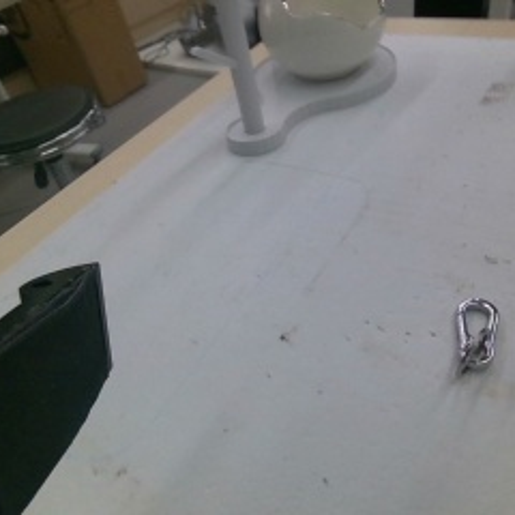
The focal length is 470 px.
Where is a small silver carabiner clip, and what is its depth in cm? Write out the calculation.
Location: (477, 344)
Opposite edges: (460, 337), (495, 335)
Apparent size = √((495 - 460)² + (337 - 335)²) = 35 px
True size ≈ 1.9 cm
Depth = focal length · true size / apparent size = 470 · 1.9 / 35 = 25.5 cm
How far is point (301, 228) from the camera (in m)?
0.360
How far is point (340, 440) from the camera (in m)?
0.238
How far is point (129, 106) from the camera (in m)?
2.237
